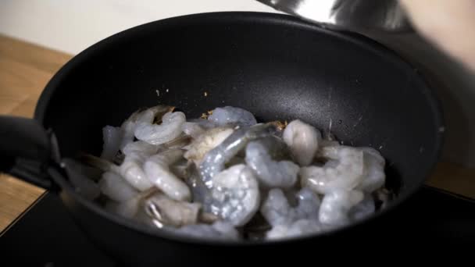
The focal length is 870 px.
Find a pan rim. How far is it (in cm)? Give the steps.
Position in the image: (237, 18)
Edge pixels: (34, 118), (441, 105)
Size in the image = sqrt((441 - 34)**2 + (118 - 105)**2) = 407 px
Physical size ~ 27.9 cm
Depth = focal length * physical size / size in the image = 870 * 27.9 / 407 = 59.6 cm
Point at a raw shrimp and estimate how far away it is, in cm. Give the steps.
Position in the image: (230, 150)
Edge pixels: (200, 174), (273, 123)
Size in the image = sqrt((273 - 200)**2 + (174 - 123)**2) = 89 px
Physical size ~ 5.9 cm
Depth = focal length * physical size / size in the image = 870 * 5.9 / 89 = 57.7 cm
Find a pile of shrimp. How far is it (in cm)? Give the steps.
Position in the image: (230, 176)
Edge pixels: (68, 164), (384, 187)
Size in the image = sqrt((384 - 68)**2 + (187 - 164)**2) = 317 px
Physical size ~ 20.9 cm
Depth = focal length * physical size / size in the image = 870 * 20.9 / 317 = 57.4 cm
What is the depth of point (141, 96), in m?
0.658
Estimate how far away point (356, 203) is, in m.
0.553
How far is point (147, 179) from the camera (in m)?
0.571
